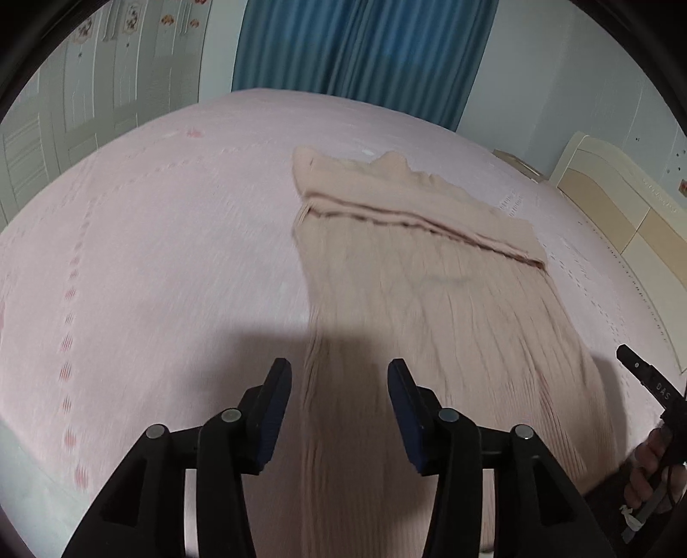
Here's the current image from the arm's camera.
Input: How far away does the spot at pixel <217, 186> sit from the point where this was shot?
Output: 28.2 centimetres
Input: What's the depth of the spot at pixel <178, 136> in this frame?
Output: 40.6 centimetres
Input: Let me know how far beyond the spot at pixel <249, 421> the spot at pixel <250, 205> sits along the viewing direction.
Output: 19.1 centimetres
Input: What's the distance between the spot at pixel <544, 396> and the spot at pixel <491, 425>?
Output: 7.4 centimetres
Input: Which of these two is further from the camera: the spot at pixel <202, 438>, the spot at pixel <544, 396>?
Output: The spot at pixel <544, 396>
